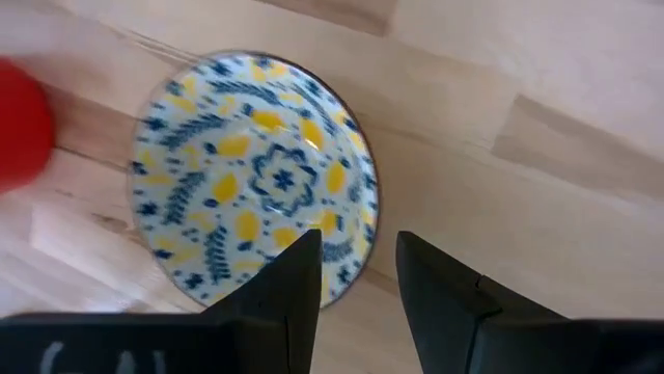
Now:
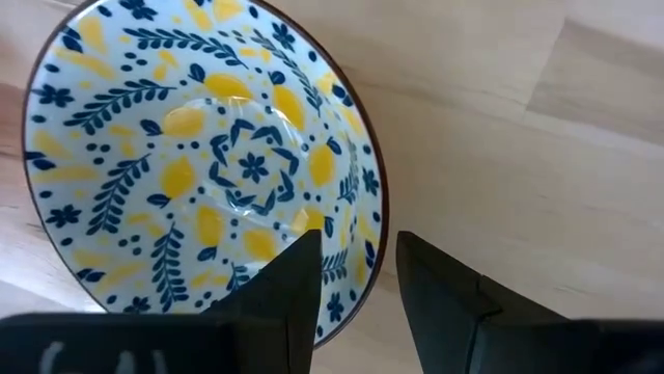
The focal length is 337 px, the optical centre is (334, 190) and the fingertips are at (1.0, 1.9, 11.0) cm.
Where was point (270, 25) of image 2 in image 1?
[304, 80]
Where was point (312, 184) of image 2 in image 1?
[328, 192]
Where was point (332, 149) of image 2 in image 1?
[343, 165]
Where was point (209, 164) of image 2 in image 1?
[249, 177]
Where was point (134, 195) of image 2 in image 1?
[194, 199]
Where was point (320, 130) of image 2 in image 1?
[335, 151]
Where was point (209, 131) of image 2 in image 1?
[251, 152]
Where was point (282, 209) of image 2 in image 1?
[304, 212]
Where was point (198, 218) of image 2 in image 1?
[239, 219]
